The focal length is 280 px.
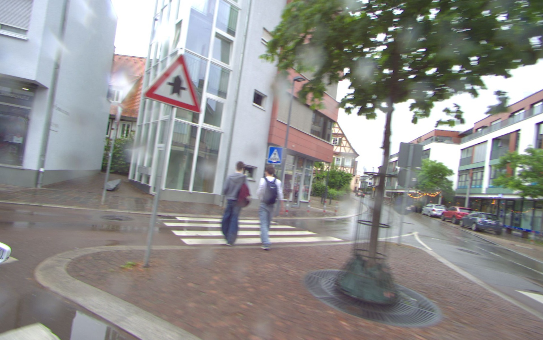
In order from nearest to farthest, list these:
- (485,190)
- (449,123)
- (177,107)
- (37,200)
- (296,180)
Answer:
(177,107)
(449,123)
(37,200)
(296,180)
(485,190)

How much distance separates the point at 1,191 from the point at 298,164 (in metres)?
14.1

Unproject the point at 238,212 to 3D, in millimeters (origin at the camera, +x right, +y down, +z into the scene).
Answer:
(-758, 732, 6181)

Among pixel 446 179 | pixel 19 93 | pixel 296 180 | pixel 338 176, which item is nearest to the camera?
pixel 19 93

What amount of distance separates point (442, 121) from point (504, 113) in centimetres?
139

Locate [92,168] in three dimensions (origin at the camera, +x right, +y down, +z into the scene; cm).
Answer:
(-1042, -51, 1615)

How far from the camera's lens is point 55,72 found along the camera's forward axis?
1005cm

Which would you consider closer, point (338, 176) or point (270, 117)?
point (270, 117)

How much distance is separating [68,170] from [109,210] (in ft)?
20.7

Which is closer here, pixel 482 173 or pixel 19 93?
pixel 19 93

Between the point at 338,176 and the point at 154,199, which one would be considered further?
the point at 338,176

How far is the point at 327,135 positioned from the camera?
19.6 metres

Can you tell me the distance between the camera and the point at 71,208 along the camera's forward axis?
306 inches

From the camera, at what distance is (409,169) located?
8595mm

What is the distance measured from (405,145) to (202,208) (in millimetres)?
7918

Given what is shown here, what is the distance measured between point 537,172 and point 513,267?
1689 cm

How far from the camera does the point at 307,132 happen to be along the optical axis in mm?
17500

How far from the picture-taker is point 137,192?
507 inches

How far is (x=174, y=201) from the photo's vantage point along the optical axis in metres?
12.3

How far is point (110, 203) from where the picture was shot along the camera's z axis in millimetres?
9354

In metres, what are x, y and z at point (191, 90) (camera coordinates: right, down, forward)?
(-1.20, -1.24, 4.11)

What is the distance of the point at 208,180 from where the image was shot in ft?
48.3

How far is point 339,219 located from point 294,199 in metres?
4.63
